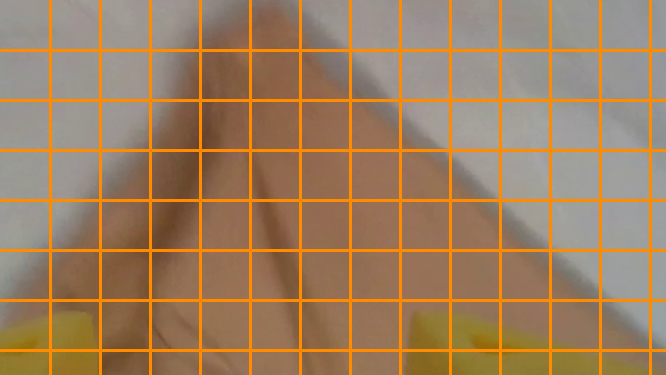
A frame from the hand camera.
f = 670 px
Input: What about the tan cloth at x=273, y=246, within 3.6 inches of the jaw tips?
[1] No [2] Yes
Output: 1
